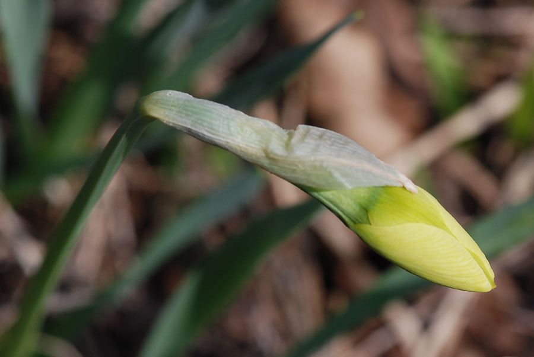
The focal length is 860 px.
Is it more than 3.8 in from the camera to the translucent sheath near [277, 145]?
yes
Is it more than 10 in from the camera to the yellow flower bud near [340, 185]?
no
Is it more than 12 in from the camera to pixel [273, 232]?
no
Is it more than 3 in from the camera to pixel [322, 152]?
yes
Is it more than 12 in from the camera to pixel [388, 197]?
no
